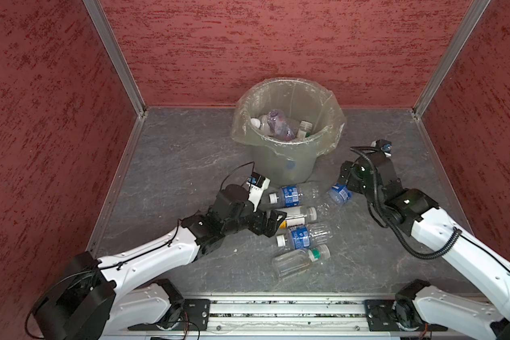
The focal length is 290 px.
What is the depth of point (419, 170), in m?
1.057
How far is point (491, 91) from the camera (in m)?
0.877
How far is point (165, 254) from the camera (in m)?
0.525
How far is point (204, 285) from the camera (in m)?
0.807
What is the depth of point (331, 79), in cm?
114.8
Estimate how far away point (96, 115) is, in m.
0.968
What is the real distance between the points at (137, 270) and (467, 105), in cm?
107.4
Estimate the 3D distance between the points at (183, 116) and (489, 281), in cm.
107.7
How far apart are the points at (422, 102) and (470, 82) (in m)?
0.260
